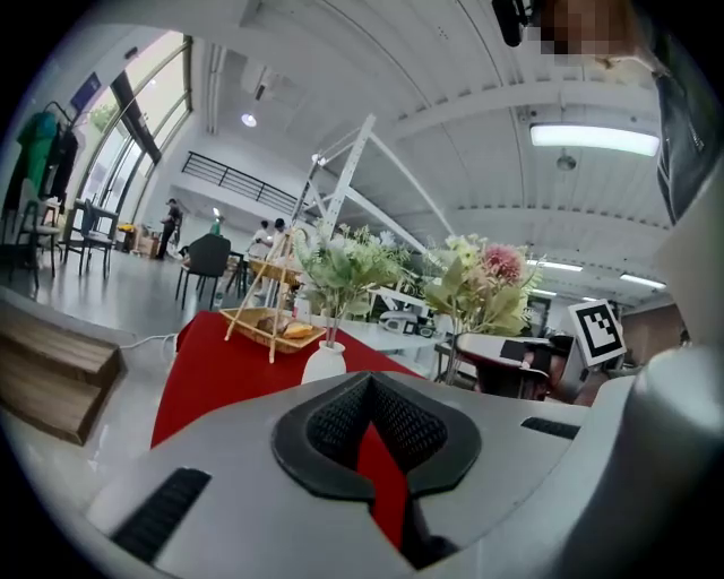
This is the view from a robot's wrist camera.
Input: Tell me how far into the scene the vase at (325, 363) sits, measured from the camera. Report lengths in inches. A rough figure will do.
Output: 8 in.
Input: From the camera's point of view, is the surface at (446, 153) or the surface at (207, 256) farther away?
Output: The more distant is the surface at (446, 153).
Input: What's the 3D distance the surface at (207, 256) to the vase at (325, 363)? Report lengths in inches. A rough figure will do.
Output: It comes to 74 in.
Input: If I'm looking through this camera, how far away is the surface at (308, 183)? Report lengths in inches. A rough figure will do.
Output: Approximately 46 in.
Input: How far are the surface at (257, 387) and the surface at (308, 183) from each other? Report lengths in inches. A rough figure will do.
Output: I get 54 in.
Input: In this picture, how far from the camera is the surface at (299, 205)? Report lengths in inches. A rough figure will do.
Output: It's about 46 in away.
Input: I'd like the distance from the camera to the surface at (475, 155). Report lengths in inches. A rough figure will do.
Output: Somewhere near 60 in.
Input: What's the distance to the surface at (230, 388) from the camera position? Report lengths in inches. A rough figure will do.
Output: I'd estimate 8 in.
